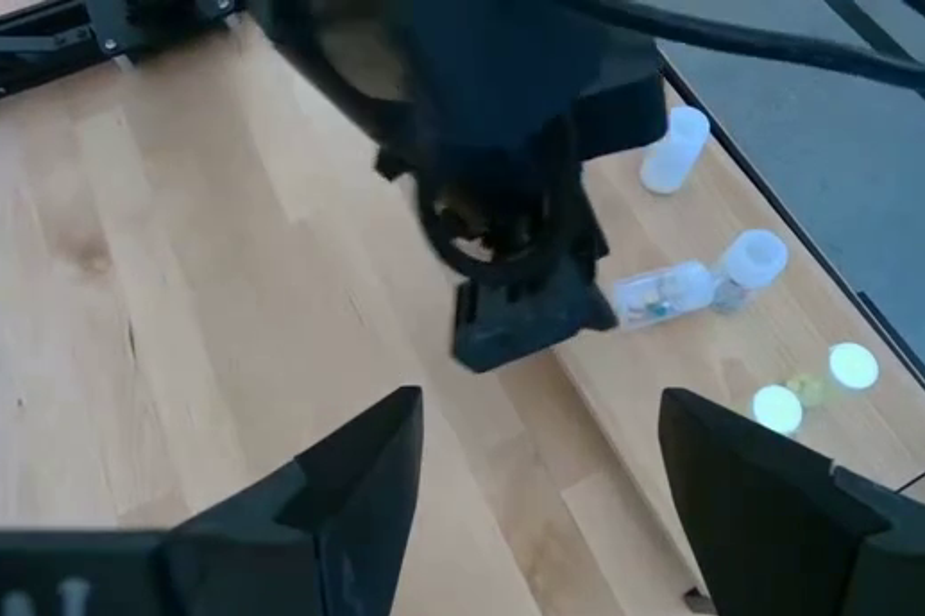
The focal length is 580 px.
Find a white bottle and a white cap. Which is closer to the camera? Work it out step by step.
White bottle: pixel (673, 153), depth ≈ 39.1 cm
White cap: pixel (777, 409), depth ≈ 30.9 cm
Comparison: 30.9 < 39.1
Closer: white cap
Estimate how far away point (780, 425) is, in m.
0.306
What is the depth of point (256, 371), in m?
0.436
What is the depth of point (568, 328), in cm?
21.4
